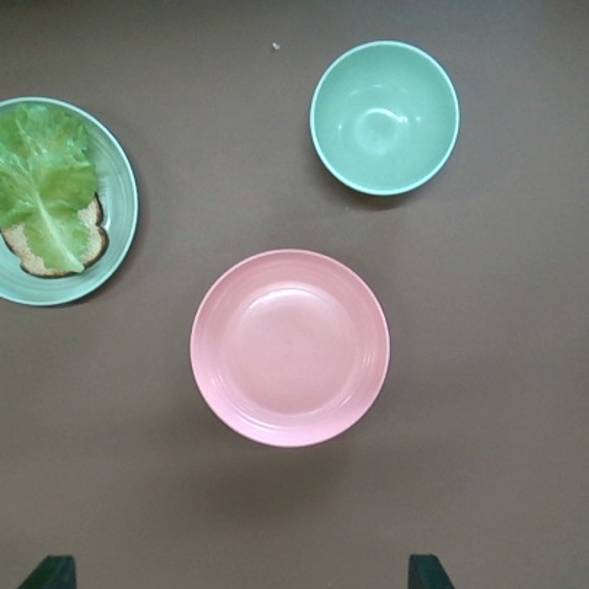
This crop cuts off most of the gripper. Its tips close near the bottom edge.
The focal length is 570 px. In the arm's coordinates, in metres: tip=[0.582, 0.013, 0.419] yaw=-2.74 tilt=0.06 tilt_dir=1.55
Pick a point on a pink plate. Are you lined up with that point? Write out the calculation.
Pink plate: at (290, 335)
Going straight down, the gripper lands at: (279, 358)
Offset right in the image ≈ 0.011 m
Offset up in the image ≈ 0.023 m
Image right, in the arm's axes = (cos(yaw), sin(yaw)) = (cos(-2.74), sin(-2.74)) = (-0.920, -0.391)
Image up, in the arm's axes = (-sin(yaw), cos(yaw)) = (0.391, -0.920)
Move = offset right × image right + offset up × image up = 0.011 × (-0.920, -0.391) + 0.023 × (0.391, -0.920) = (-0.001, -0.025) m
New position = tip + move = (0.582, 0.013) + (-0.001, -0.025) = (0.581, -0.012) m
Length of the move = √((-0.001)² + (-0.025)²) = 0.025 m
Lined up (within 0.02 m)? 0.025 ≥ 0.02, so no
